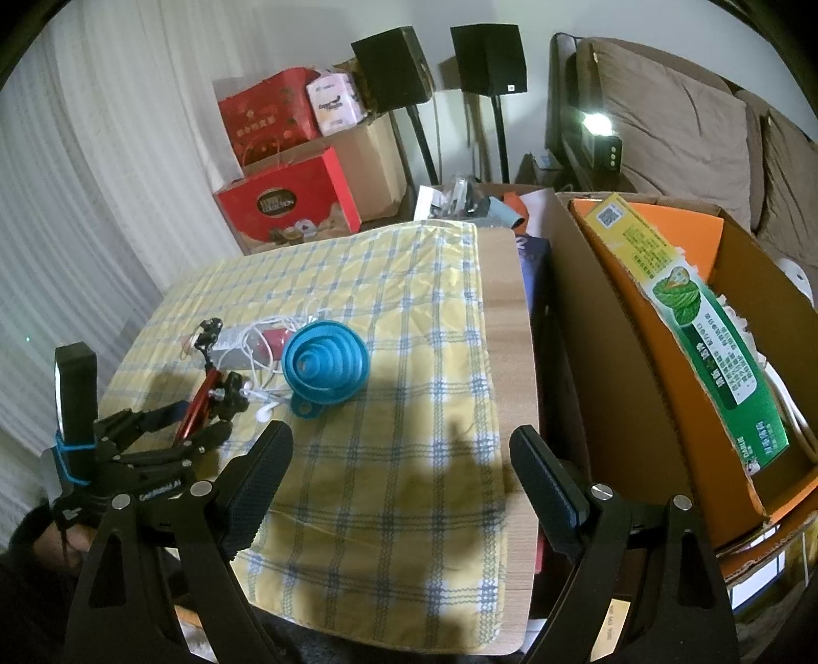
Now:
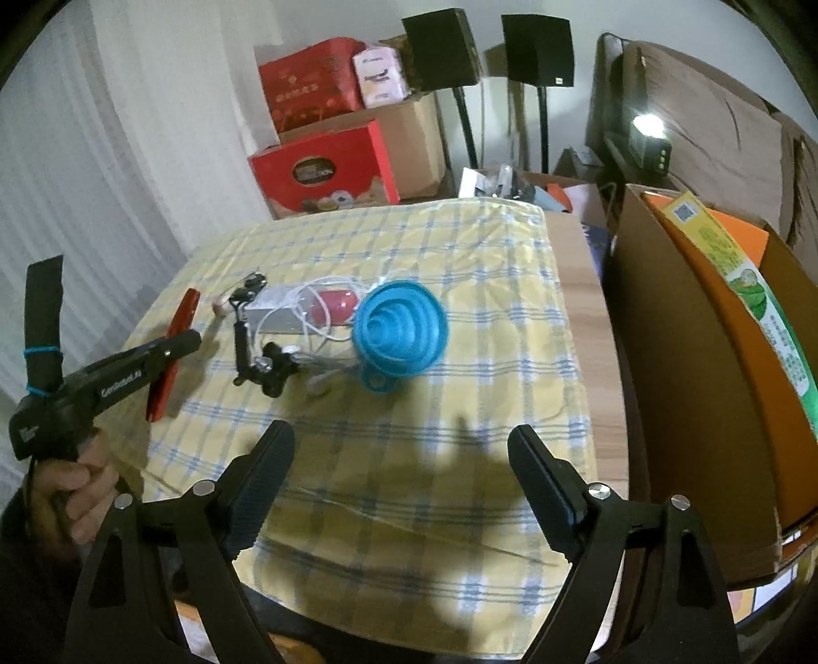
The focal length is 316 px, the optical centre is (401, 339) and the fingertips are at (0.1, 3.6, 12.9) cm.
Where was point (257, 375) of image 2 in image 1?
[215, 408]
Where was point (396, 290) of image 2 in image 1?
[321, 328]
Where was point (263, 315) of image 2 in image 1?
[221, 355]
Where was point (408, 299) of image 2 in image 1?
[332, 335]
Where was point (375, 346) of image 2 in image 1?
[302, 379]
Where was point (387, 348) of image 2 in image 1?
[314, 379]
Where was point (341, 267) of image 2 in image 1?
[288, 303]
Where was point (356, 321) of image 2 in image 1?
[284, 359]
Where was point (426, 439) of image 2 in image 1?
[348, 457]
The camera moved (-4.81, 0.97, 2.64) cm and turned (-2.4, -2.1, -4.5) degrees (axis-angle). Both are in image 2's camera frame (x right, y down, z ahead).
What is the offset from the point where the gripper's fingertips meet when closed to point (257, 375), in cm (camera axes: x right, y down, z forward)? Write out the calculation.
Match in image 1: (215, 408)
Lens distortion: too large to triangulate
Estimated depth ≈ 22.2 cm
Right of the camera ≈ -11.0 cm
Down from the camera ≈ 2.8 cm
Offset = (right, down, depth) - fingertips = (-11.0, 2.8, 22.2) - (0.1, 3.6, 12.9) = (-11.1, -0.8, 9.3) cm
Between the fingers? no
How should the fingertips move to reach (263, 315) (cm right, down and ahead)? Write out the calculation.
Match in image 1: (221, 355)
Lens distortion: too large to triangulate
Estimated depth ≈ 24.4 cm
Right of the camera ≈ -11.5 cm
Down from the camera ≈ -1.9 cm
Offset = (right, down, depth) - fingertips = (-11.5, -1.9, 24.4) - (0.1, 3.6, 12.9) = (-11.6, -5.5, 11.5) cm
Between the fingers? no
